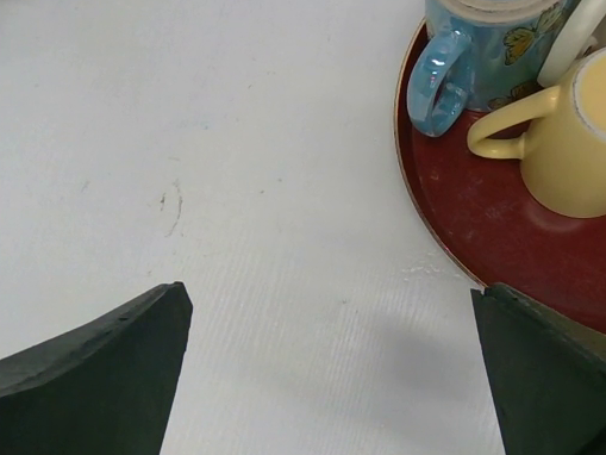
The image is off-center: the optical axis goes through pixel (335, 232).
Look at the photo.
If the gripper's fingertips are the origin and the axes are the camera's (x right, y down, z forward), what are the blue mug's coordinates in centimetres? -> (8.9, -13.0, 11.6)
